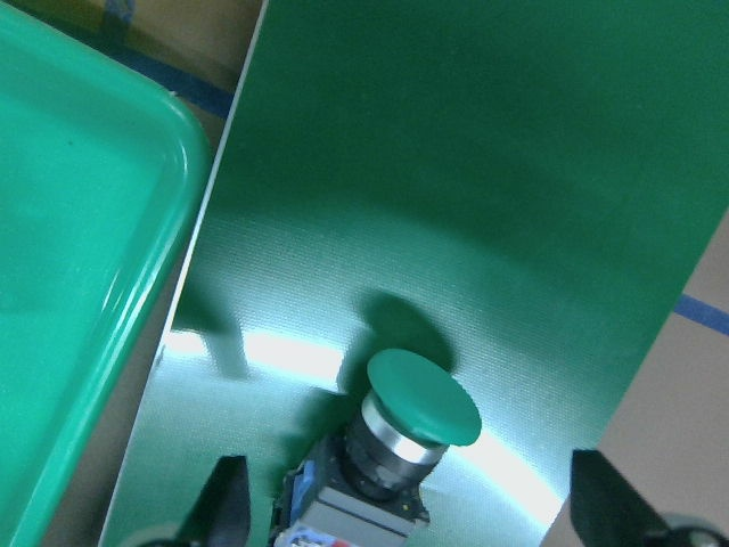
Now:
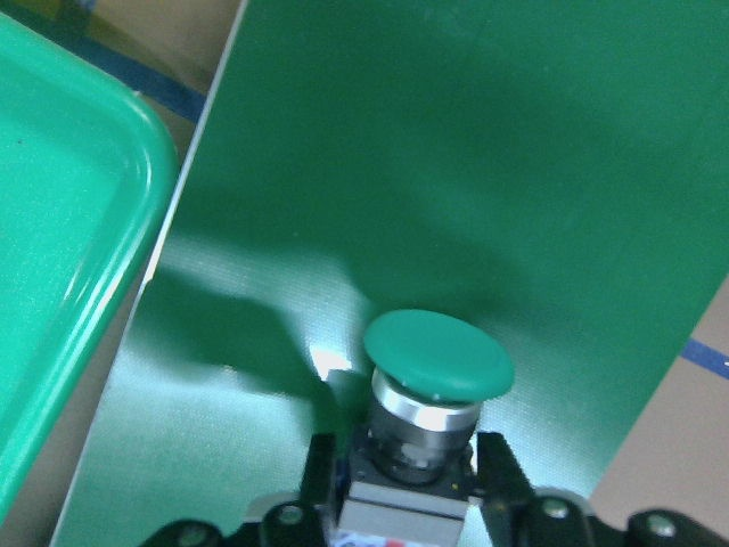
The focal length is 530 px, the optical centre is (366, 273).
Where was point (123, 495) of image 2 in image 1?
[173, 452]
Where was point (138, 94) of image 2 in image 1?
[173, 93]
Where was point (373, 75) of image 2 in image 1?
[381, 62]
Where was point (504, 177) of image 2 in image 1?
[506, 149]
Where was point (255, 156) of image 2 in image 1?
[279, 140]
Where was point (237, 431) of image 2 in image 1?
[272, 392]
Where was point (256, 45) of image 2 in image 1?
[277, 40]
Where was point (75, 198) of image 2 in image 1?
[120, 193]
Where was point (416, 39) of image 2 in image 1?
[419, 26]
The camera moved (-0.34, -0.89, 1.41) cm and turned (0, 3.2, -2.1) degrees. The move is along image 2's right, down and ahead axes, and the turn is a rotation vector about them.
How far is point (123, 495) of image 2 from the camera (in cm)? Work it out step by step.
Match in image 1: (173, 452)
Lens distortion: small
Without the rotation = (173, 452) rotated by (0, -3.2, 2.1) degrees = (132, 448)
Parallax in y = 448 - 495 = -47 px
Pixels from centre = 448 - 273 = 175 px
Depth = (focal length · move down - pixels from centre · move ahead) / parallax = (530 · (-0.89) - 175 · 1.41) / (-47) = (-471.7 - 246.75) / (-47) = -718.45 / (-47) = 15.3 cm
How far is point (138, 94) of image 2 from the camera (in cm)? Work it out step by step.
Match in image 1: (173, 93)
Lens distortion: small
Without the rotation = (173, 93) rotated by (0, -3.2, 2.1) degrees = (146, 81)
Parallax in y = 81 - 94 = -13 px
Pixels from centre = 81 - 273 = -192 px
Depth = (focal length · move down - pixels from centre · move ahead) / parallax = (530 · (-0.89) - (-192) · 1.41) / (-13) = (-471.7 - (-270.72)) / (-13) = -200.98 / (-13) = 15.5 cm
